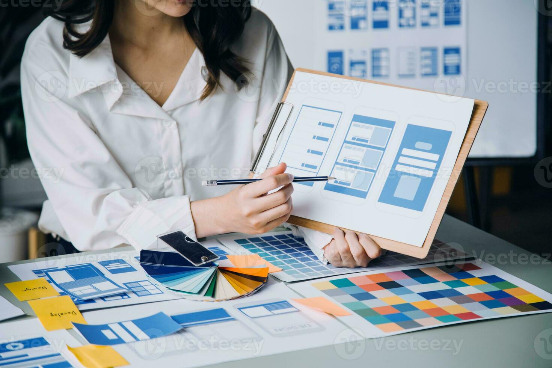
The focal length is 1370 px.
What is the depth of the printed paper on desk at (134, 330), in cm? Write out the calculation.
Opposite edges: (82, 336), (179, 323)
True span ~ 11.8 cm
Apparent span = sqrt((179 - 82)**2 + (336 - 323)**2) = 98 px
Depth = focal length * true span / apparent span = 1370 * 11.8 / 98 = 165.0 cm
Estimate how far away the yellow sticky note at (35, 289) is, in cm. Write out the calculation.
Opposite edges: (5, 283), (59, 294)
True span ~ 7.1 cm
Apparent span = sqrt((59 - 5)**2 + (294 - 283)**2) = 55 px
Depth = focal length * true span / apparent span = 1370 * 7.1 / 55 = 176.9 cm
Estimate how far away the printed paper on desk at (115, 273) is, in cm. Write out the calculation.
Opposite edges: (8, 266), (182, 298)
True span ~ 23.2 cm
Apparent span = sqrt((182 - 8)**2 + (298 - 266)**2) = 177 px
Depth = focal length * true span / apparent span = 1370 * 23.2 / 177 = 179.6 cm
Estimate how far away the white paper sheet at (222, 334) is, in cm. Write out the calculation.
Opposite edges: (83, 314), (352, 337)
True span ~ 32.4 cm
Apparent span = sqrt((352 - 83)**2 + (337 - 314)**2) = 270 px
Depth = focal length * true span / apparent span = 1370 * 32.4 / 270 = 164.4 cm
